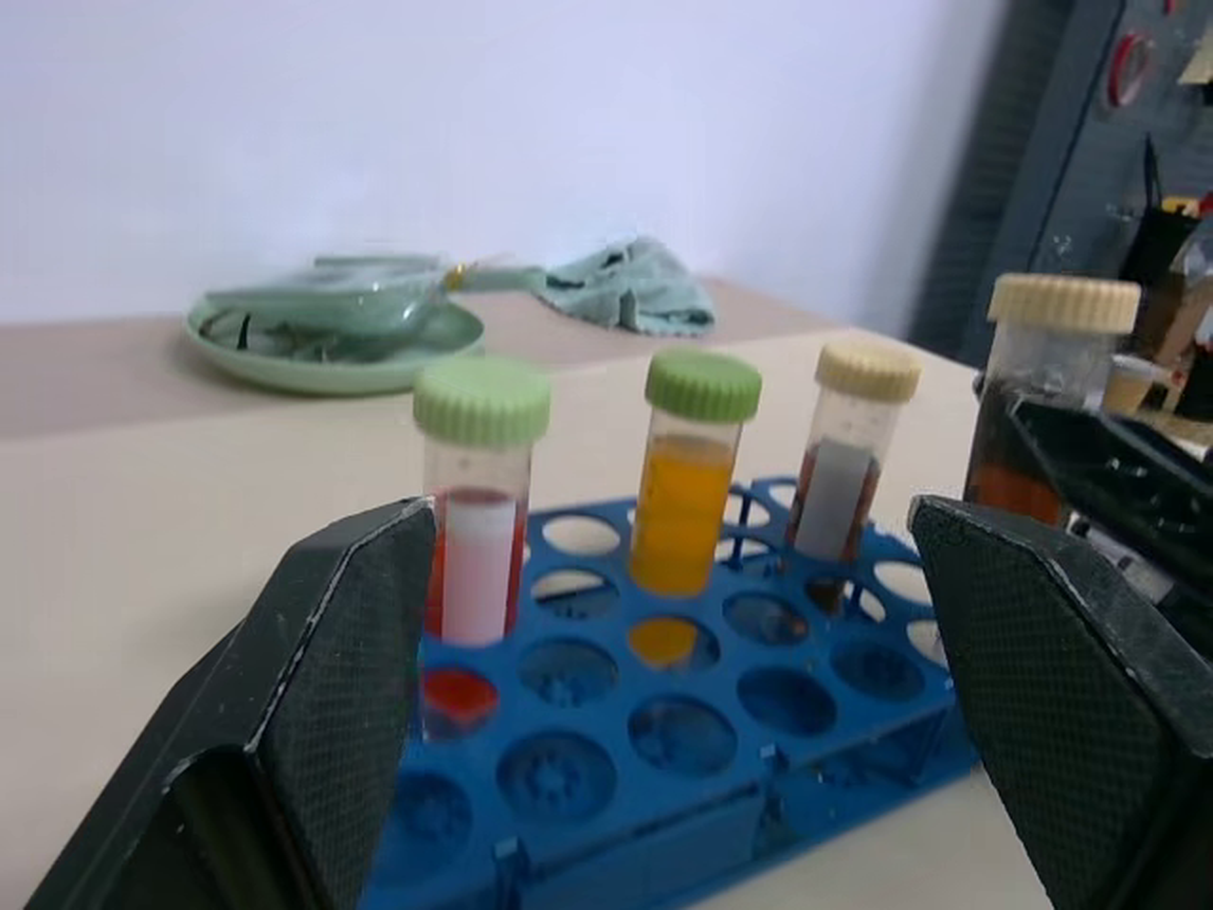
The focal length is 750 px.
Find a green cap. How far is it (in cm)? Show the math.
Location: (486, 402)
Edge pixels: (414, 401), (548, 401)
Apparent size = 548 - 414 = 134 px
Actual size: about 3.2 cm
Distance from the camera = focal length * actual size / apparent size = 750 * 3.2 / 134 = 17.9 cm
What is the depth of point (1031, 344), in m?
0.19
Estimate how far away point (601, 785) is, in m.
0.17
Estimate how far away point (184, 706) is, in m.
0.06
